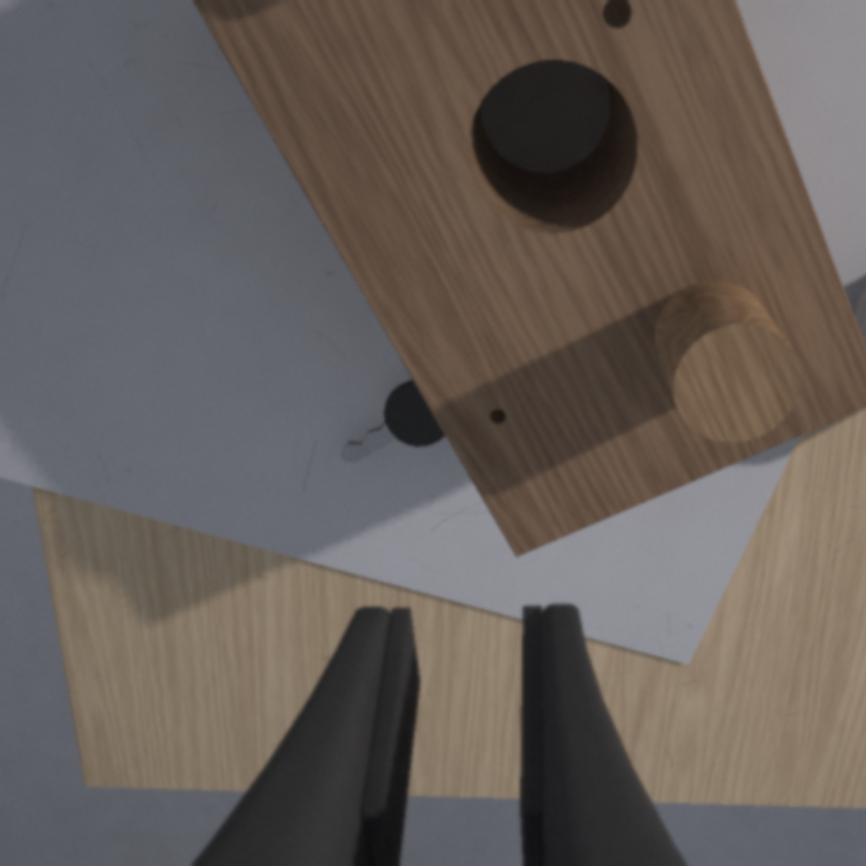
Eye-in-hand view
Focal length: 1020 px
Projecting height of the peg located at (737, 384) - 3.4 cm
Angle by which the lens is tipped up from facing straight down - 25 degrees
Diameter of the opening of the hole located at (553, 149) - 4.0 cm
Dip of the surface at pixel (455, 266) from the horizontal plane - 0 degrees
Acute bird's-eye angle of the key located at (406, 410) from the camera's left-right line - 52 degrees
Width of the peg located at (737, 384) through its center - 2.8 cm
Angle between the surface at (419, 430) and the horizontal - 0 degrees
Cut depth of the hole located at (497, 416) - 0.8 cm
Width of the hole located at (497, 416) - 0.4 cm
